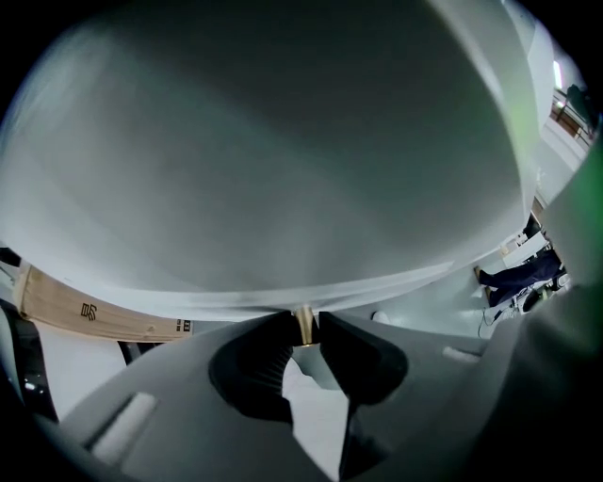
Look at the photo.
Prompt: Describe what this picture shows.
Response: A wide-angle view of black gripper fingers closing around a small brass-coloured piece in front of a large pale surface, with a wooden item on the left and a person in dark trousers in the background on the right.

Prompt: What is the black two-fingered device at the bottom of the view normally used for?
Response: gripping and holding objects

Prompt: Looking at this photo, what's the depth of the small brass drawer knob at x=303, y=324? (in centimeters)
Response: 9.5cm

Prompt: What is the true 3D distance from the small brass drawer knob at x=303, y=324 to the surface at x=349, y=321? (in centimeters)
Response: 3.5cm

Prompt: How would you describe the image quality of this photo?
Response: It is somewhat soft and strongly distorted by a fisheye lens, with dark corners.

Prompt: Depth estimate for the surface at x=349, y=321, please. (in centimeters)
Response: 7.6cm

